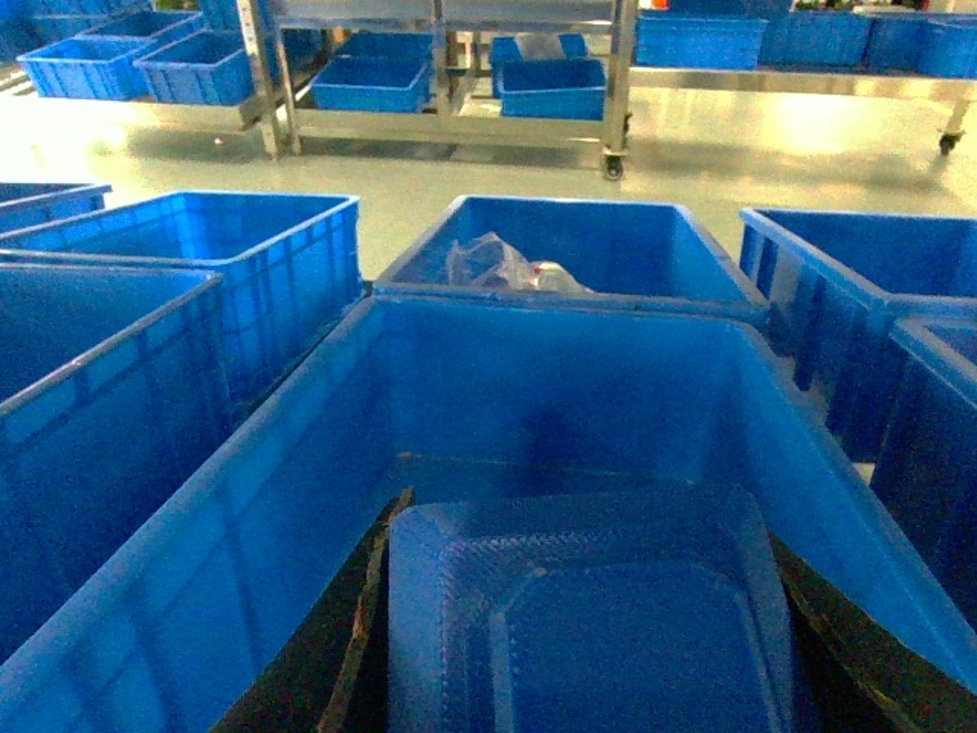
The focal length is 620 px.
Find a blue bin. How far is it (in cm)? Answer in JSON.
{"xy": [646, 255], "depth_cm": 94.0}
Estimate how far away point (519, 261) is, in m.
0.760
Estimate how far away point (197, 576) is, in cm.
26.9
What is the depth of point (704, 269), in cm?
70.7
